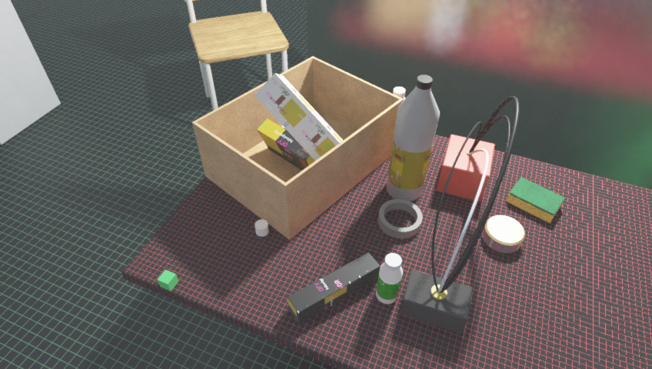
Depth of the box near 333,287 from the viewer? I need it in centimeters. A rough figure will do. Answer in JSON. -> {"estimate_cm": 86}
In this picture, how far from the camera is the can near 503,234? I need it in centimeters. A rough figure will do. Answer in JSON. -> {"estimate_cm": 97}
what depth is the spot at pixel 336,106 at
I need it in centimeters. A rough figure will do. Answer in JSON. -> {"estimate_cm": 127}
Tell which is farther away: the spot at pixel 4,201 or the bottle near 413,141. Answer in JSON. -> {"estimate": "spot at pixel 4,201"}
Which is the more faraway one, the cube near 167,280 or the spot at pixel 310,76? Answer in JSON. -> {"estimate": "spot at pixel 310,76"}
